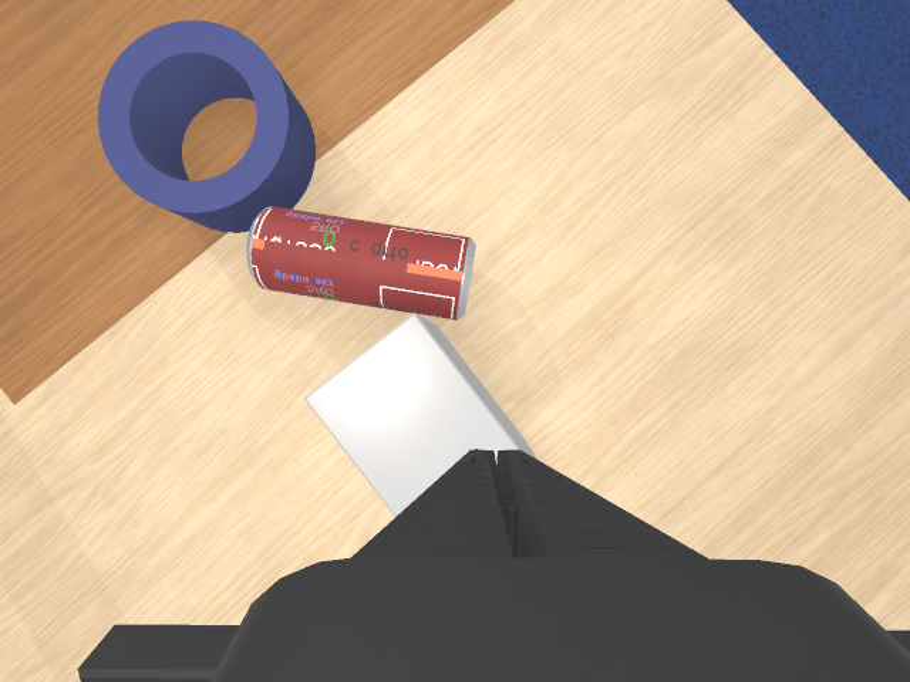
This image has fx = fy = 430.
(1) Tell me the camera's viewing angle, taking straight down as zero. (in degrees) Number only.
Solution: 1
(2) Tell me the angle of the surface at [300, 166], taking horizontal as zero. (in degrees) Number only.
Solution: 90
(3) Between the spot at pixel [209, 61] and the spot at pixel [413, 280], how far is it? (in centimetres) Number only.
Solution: 18.5
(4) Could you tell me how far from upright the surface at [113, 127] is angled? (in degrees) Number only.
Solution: 90
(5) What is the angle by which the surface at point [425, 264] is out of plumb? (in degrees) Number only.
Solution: 87
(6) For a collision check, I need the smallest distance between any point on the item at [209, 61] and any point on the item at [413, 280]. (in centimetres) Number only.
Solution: 0.5
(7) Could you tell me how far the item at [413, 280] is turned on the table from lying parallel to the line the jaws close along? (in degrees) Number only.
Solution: 8
